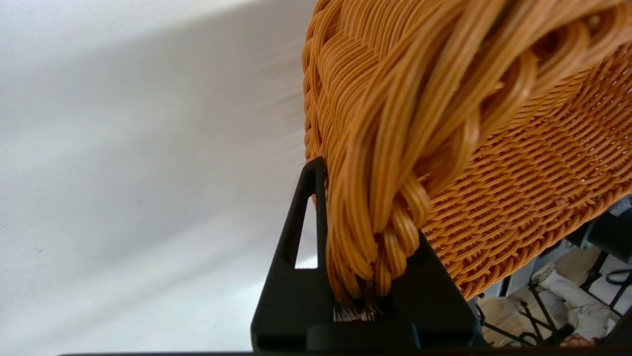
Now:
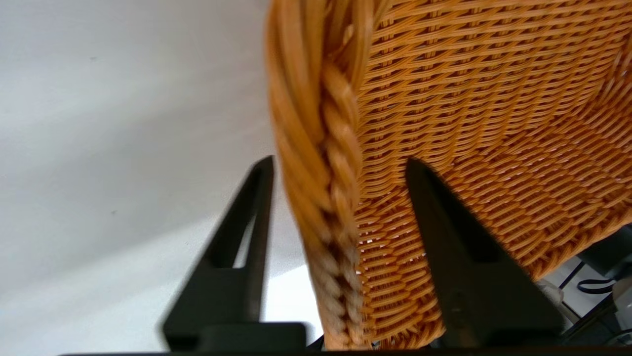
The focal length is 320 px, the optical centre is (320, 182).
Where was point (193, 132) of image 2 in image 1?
[193, 134]
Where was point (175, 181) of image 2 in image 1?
[183, 176]
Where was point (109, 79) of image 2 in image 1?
[129, 97]
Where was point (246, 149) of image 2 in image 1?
[238, 146]
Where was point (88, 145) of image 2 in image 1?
[116, 149]
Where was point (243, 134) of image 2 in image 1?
[234, 134]
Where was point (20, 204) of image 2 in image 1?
[69, 199]
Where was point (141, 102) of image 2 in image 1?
[153, 113]
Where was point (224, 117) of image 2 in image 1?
[217, 121]
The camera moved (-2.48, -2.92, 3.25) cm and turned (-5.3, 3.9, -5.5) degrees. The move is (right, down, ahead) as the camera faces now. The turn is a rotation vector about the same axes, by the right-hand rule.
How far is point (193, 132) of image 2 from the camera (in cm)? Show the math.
In image 1: (193, 134)
Lens distortion: small
With the camera's turn undone = (193, 134) rotated by (5.3, -3.9, 5.5) degrees = (171, 88)
Parallax in y = 88 − 132 = -44 px
Pixels from centre = 88 − 182 = -94 px
Depth = (focal length × move down − pixels from centre × move ahead) ÷ parallax = (320 × (-2.92) − (-94) × 3.25) ÷ (-44) = (-934.4 − (-305.5)) ÷ (-44) = -628.9 ÷ (-44) = 14.3 cm
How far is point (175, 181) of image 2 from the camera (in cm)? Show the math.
In image 1: (183, 176)
Lens distortion: small
With the camera's turn undone = (183, 176) rotated by (5.3, -3.9, 5.5) degrees = (158, 131)
Parallax in y = 131 − 181 = -50 px
Pixels from centre = 131 − 182 = -51 px
Depth = (focal length × move down − pixels from centre × move ahead) ÷ parallax = (320 × (-2.92) − (-51) × 3.25) ÷ (-50) = (-934.4 − (-165.75)) ÷ (-50) = -768.65 ÷ (-50) = 15.4 cm
